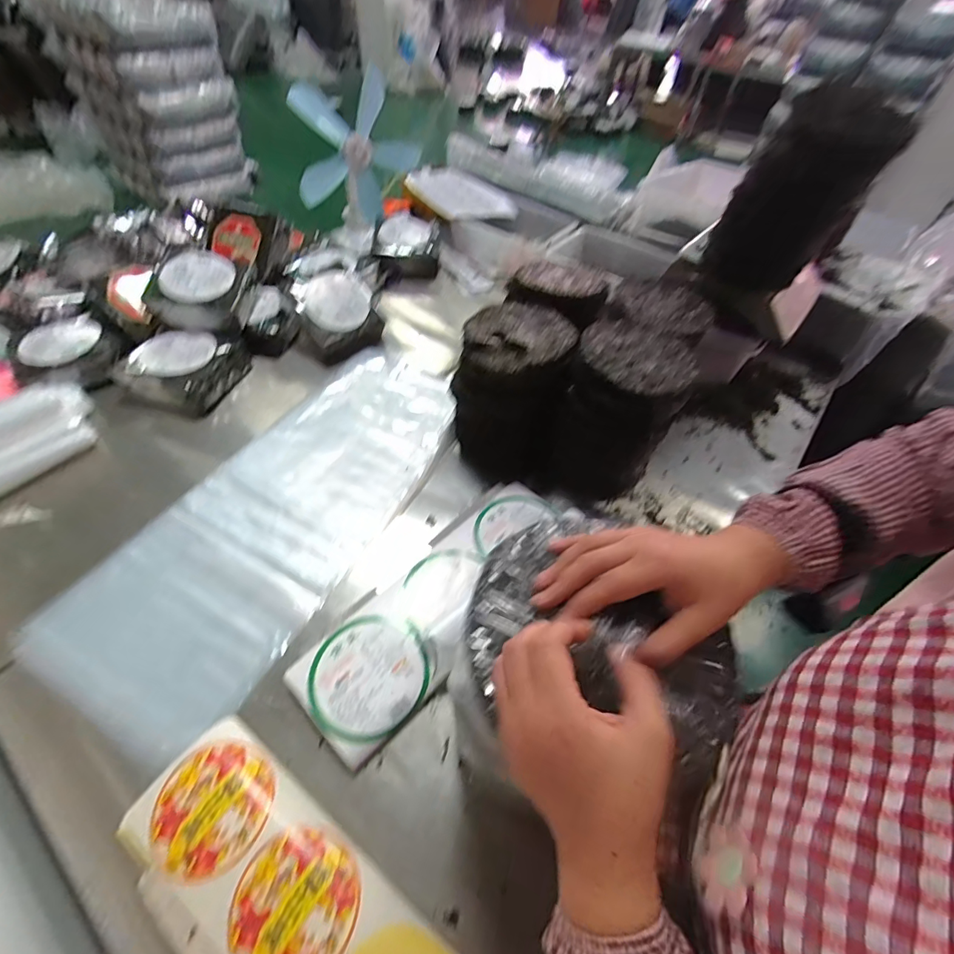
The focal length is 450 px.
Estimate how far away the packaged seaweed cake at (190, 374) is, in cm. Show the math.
Edge pixels: (116, 364), (240, 382)
Actual size ≈ 28.1 cm
Size in pixels = √((240 − 116)² + (382 − 364)²) = 125 px
Depth = focal length × actual size / size in pixels = 450 × 28.1 / 125 = 101.2 cm
